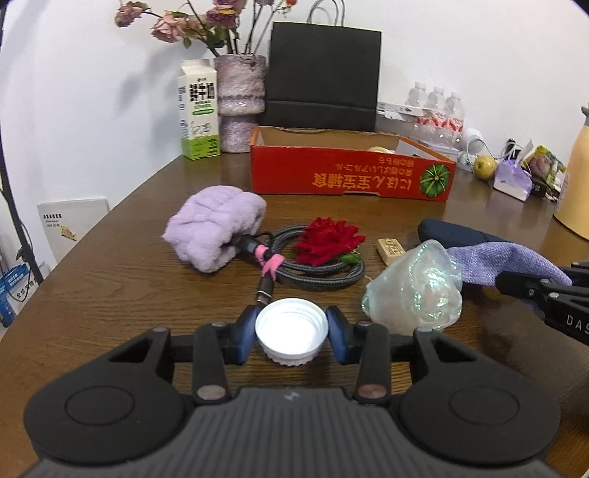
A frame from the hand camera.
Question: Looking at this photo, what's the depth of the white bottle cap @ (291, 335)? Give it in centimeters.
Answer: Its depth is about 12.9 centimeters.

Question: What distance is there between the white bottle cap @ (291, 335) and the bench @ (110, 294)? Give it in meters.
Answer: About 0.174 meters apart.

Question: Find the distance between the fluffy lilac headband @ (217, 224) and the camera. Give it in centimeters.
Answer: Somewhere near 21.5 centimeters.

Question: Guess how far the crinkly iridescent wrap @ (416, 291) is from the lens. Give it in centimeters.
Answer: Its depth is about 14.9 centimeters.

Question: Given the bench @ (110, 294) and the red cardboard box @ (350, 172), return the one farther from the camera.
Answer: The red cardboard box, it's more distant.

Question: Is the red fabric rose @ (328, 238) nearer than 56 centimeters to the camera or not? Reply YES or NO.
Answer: YES

